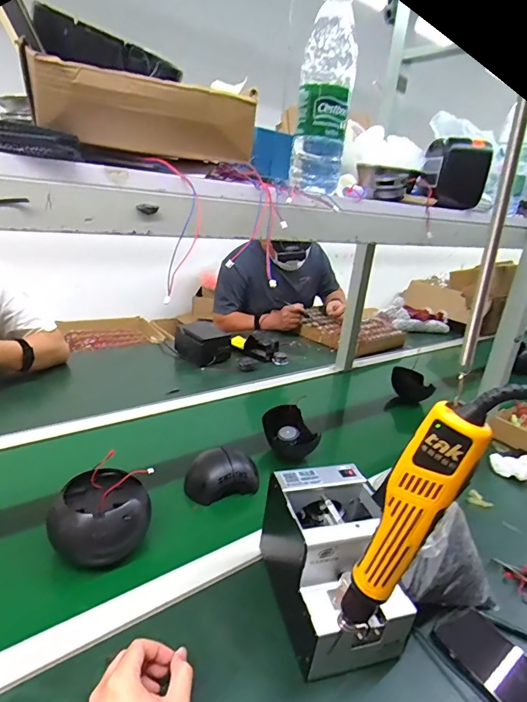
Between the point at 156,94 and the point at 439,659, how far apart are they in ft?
2.219

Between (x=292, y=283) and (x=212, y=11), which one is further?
(x=292, y=283)

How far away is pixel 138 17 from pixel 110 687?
6.046ft

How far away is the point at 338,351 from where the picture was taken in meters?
1.369

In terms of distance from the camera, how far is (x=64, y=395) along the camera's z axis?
3.249 feet

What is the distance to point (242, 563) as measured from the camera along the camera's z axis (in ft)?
1.939

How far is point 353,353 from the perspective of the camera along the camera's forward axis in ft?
4.544

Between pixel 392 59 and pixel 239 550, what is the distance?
50.49 inches

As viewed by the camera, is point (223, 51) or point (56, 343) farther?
point (223, 51)

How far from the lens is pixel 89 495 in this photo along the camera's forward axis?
0.595 metres

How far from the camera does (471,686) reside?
1.546ft

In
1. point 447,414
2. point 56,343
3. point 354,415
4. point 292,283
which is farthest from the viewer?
point 292,283

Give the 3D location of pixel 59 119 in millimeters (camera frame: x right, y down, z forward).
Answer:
(-173, -197, 357)

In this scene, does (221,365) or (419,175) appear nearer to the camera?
(419,175)

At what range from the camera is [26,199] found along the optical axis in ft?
1.070

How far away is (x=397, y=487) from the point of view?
30.8cm

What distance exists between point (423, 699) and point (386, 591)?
9.46 inches

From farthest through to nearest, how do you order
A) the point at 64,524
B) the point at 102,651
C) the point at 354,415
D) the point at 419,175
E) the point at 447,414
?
1. the point at 354,415
2. the point at 419,175
3. the point at 64,524
4. the point at 102,651
5. the point at 447,414

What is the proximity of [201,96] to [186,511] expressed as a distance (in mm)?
595

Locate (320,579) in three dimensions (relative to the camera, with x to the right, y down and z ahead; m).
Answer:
(0.066, 0.265, 0.488)

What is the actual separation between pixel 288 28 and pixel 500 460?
1.222 metres

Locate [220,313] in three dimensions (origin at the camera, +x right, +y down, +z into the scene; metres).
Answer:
(-0.174, -0.151, 1.697)

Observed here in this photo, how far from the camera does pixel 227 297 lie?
5.439ft
